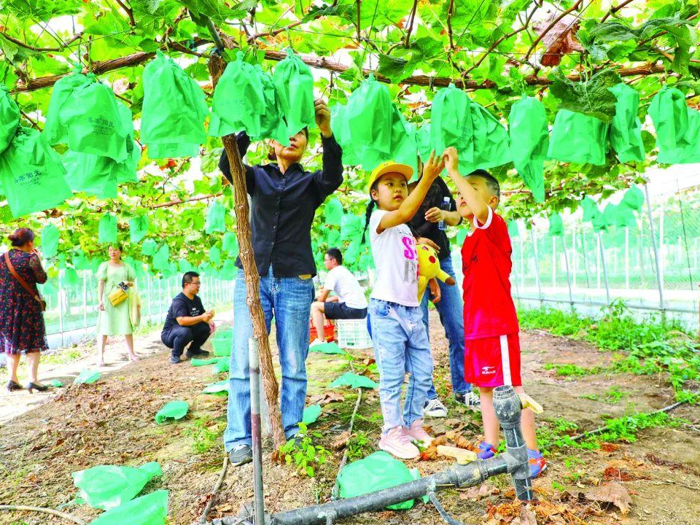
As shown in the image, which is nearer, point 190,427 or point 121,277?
point 190,427

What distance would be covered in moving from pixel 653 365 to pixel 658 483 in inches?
112

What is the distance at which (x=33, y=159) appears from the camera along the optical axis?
1456 mm

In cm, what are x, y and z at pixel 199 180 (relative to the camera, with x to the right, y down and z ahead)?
(-146, -80, 418)

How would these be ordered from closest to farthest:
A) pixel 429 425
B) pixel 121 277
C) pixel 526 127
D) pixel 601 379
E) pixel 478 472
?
pixel 478 472
pixel 526 127
pixel 429 425
pixel 601 379
pixel 121 277

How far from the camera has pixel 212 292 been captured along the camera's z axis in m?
24.8

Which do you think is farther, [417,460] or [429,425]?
[429,425]

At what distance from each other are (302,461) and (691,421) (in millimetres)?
2598

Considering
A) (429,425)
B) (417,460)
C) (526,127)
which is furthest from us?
(429,425)

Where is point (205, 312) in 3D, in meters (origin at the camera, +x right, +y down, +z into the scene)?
(-2.14, 0.74, 6.37)

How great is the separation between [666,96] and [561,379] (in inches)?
121

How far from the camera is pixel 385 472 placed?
5.85 ft

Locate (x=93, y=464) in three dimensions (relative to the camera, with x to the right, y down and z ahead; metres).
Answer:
(-1.40, 1.11, 2.38)

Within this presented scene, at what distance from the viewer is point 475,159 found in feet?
5.78

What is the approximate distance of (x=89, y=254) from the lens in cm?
792

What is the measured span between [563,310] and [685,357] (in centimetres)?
536

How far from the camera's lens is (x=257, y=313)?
196 cm

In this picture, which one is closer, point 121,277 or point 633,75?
point 633,75

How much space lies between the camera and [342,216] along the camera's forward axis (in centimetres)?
546

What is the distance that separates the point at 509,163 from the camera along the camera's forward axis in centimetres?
207

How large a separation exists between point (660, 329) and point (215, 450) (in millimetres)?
5987

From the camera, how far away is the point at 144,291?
16.7 metres

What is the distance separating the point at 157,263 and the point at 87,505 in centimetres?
618
